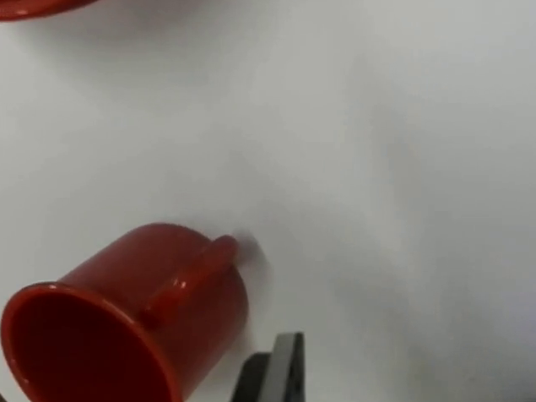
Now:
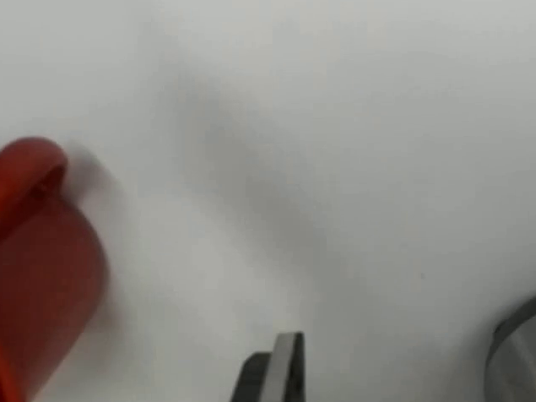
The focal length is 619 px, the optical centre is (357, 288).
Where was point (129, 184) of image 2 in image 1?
[275, 262]
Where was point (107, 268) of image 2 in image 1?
[248, 311]
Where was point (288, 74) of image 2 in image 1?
[398, 217]
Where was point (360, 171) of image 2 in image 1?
[438, 290]
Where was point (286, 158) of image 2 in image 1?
[386, 269]
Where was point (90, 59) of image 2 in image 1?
[267, 181]
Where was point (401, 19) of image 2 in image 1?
[485, 199]
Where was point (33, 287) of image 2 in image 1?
[202, 332]
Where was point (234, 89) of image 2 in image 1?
[359, 219]
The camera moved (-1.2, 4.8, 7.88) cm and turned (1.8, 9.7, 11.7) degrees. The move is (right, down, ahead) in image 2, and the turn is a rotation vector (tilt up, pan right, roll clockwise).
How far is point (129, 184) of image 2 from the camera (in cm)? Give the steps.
Match in image 1: (275, 262)
Lens distortion: small
With the camera's turn undone = (275, 262) rotated by (-1.8, -9.7, -11.7) degrees = (164, 310)
Disparity in y = 310 - 184 = 126 px
Pixels from centre = 310 - 288 = 22 px
Depth = (focal length × move down - pixels from centre × move ahead) / disparity = (619 × 4.8 - 22 × 7.88) / 126 = (2971.2 - 173.36) / 126 = 2797.84 / 126 = 22.2 cm
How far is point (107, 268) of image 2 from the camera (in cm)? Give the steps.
Match in image 1: (248, 311)
Lens distortion: small
With the camera's turn undone = (248, 311) rotated by (-1.8, -9.7, -11.7) degrees = (145, 366)
Disparity in y = 366 - 268 = 98 px
Pixels from centre = 366 - 288 = 78 px
Depth = (focal length × move down - pixels from centre × move ahead) / disparity = (619 × 4.8 - 78 × 7.88) / 98 = (2971.2 - 614.64) / 98 = 2356.56 / 98 = 24.0 cm
